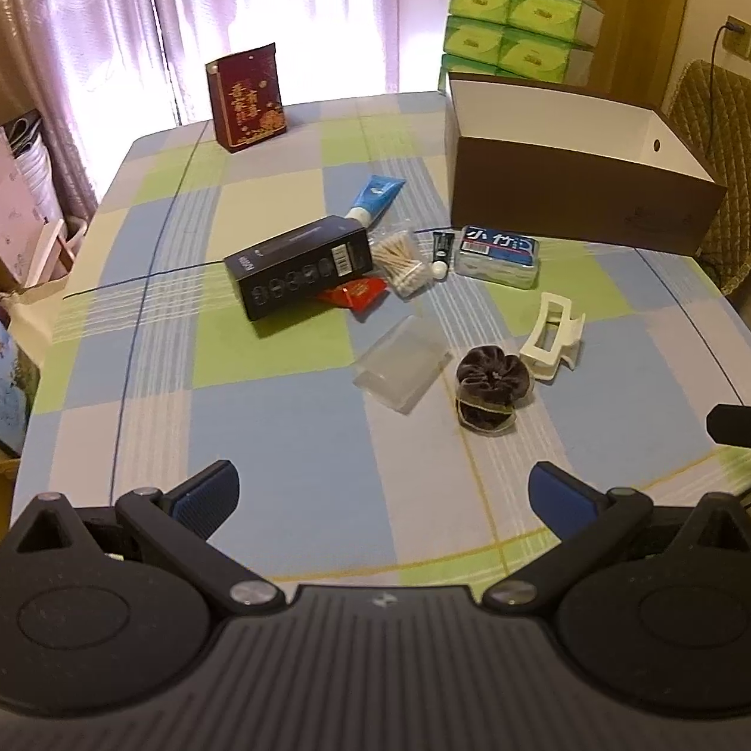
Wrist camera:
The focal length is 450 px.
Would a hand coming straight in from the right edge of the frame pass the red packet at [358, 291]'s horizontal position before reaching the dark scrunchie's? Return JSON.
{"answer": "no"}
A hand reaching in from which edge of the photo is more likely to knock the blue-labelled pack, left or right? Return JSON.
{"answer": "right"}
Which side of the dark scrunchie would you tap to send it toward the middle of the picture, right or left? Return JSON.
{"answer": "right"}
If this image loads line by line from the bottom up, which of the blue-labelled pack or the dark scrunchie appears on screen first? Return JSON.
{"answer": "the dark scrunchie"}
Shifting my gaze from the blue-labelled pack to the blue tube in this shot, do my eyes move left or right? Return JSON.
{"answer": "left"}
